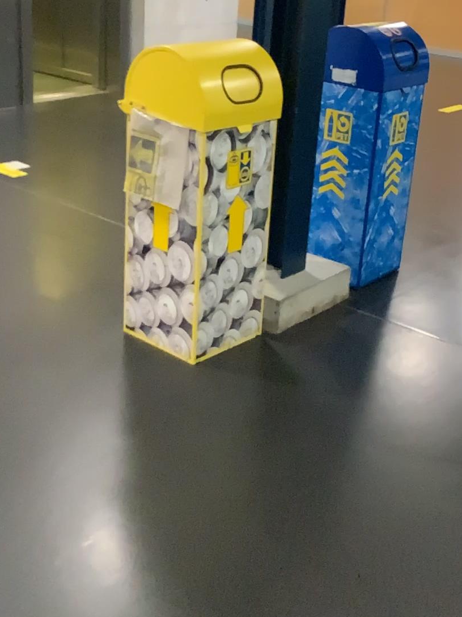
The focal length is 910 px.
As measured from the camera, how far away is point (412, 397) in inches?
119

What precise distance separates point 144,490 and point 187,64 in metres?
1.32

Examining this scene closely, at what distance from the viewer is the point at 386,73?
357cm

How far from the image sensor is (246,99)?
2896mm

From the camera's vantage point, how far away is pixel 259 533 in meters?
2.36

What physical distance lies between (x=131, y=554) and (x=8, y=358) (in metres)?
1.08

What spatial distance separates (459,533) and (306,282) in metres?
1.51

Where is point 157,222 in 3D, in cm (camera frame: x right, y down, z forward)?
(-25, -29, 306)

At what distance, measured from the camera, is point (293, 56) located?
330cm

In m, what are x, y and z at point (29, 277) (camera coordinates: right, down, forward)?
(-0.82, -0.13, 3.75)

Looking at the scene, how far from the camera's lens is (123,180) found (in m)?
3.17

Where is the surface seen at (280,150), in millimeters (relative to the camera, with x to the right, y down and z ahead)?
(186, -594, 3391)

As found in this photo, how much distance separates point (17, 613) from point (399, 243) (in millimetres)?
2578

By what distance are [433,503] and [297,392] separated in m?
0.66

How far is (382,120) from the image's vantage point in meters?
3.63

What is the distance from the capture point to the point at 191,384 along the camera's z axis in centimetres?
304

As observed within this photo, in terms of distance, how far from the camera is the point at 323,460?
266 cm
